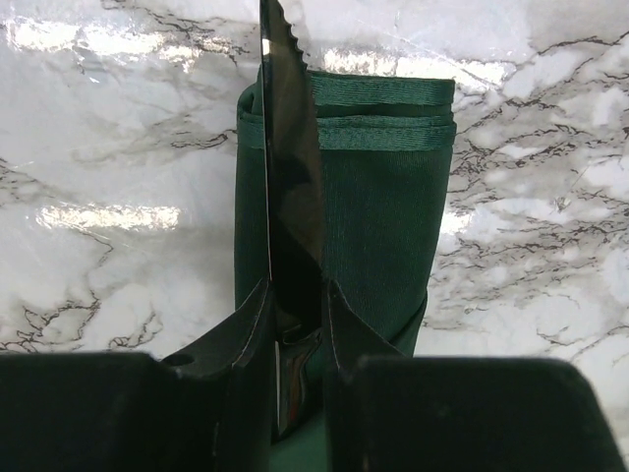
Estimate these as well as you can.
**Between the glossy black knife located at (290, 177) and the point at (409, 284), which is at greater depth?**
The point at (409, 284)

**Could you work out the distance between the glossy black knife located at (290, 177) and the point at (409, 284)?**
Around 77 mm

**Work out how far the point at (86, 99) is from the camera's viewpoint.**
Around 137 mm

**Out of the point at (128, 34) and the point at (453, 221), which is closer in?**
The point at (128, 34)

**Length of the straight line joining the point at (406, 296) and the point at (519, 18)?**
Around 120 mm

